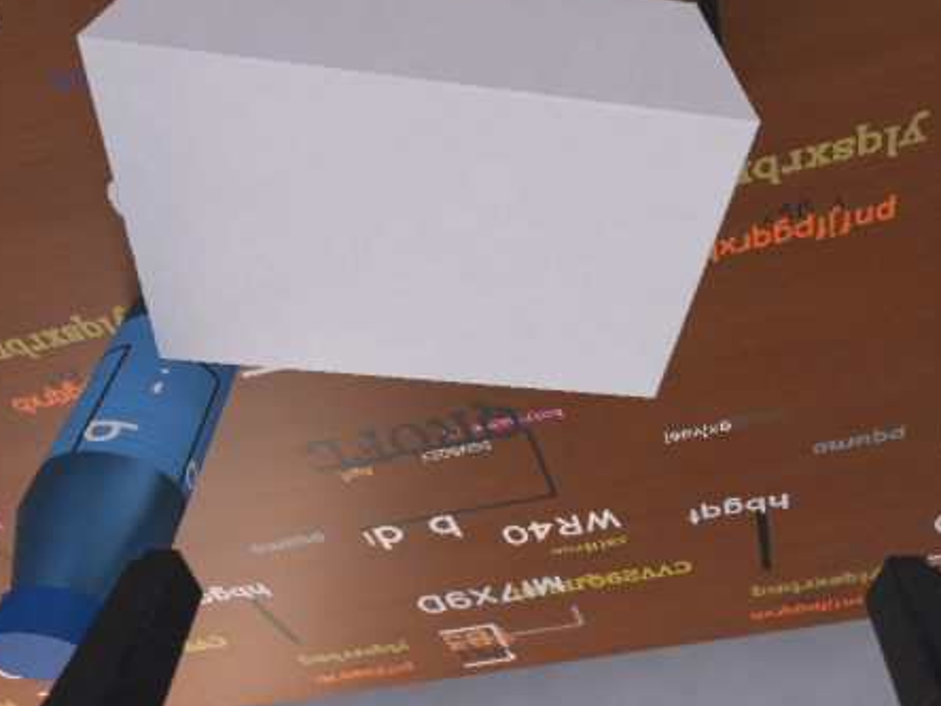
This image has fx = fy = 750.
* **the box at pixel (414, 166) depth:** 16.7 cm.
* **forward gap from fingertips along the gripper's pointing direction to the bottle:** 6.6 cm.
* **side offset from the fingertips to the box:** Left by 2.7 cm.
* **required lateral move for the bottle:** Left.
